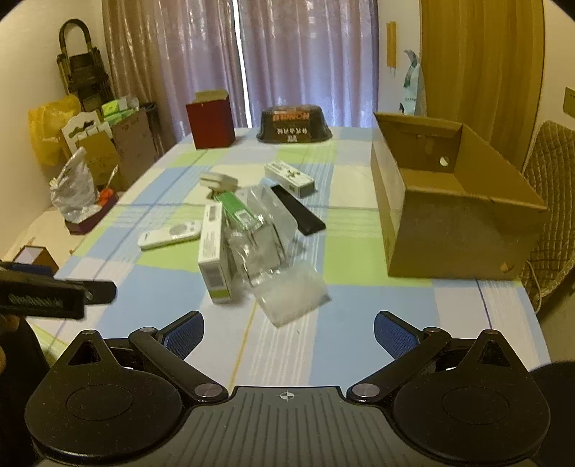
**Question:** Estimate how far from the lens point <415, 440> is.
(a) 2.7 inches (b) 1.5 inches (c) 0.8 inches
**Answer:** b

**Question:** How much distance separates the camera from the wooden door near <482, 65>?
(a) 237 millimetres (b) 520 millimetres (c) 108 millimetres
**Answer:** b

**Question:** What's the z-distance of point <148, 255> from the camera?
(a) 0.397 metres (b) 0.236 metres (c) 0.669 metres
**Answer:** a

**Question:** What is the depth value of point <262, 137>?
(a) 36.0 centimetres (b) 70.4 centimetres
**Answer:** b

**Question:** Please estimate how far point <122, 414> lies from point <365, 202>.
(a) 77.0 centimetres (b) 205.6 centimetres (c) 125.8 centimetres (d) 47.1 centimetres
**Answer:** d

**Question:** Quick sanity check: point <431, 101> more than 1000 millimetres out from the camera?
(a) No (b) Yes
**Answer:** a

